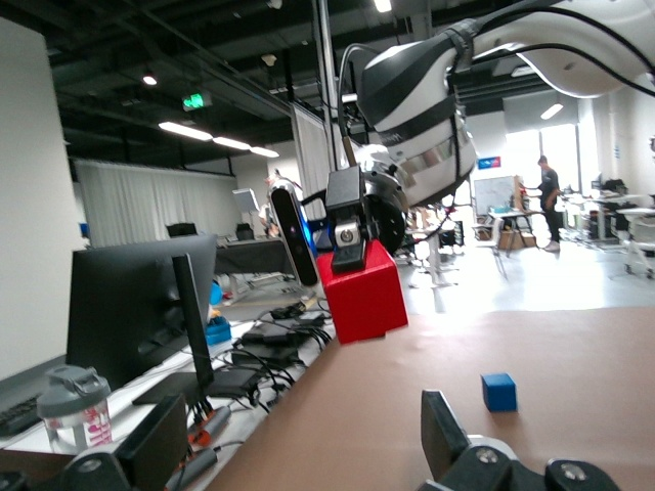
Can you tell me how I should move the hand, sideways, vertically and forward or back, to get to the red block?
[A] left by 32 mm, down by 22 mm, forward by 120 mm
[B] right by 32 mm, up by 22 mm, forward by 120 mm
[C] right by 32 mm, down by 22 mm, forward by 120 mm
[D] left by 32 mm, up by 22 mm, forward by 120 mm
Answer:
[B] right by 32 mm, up by 22 mm, forward by 120 mm
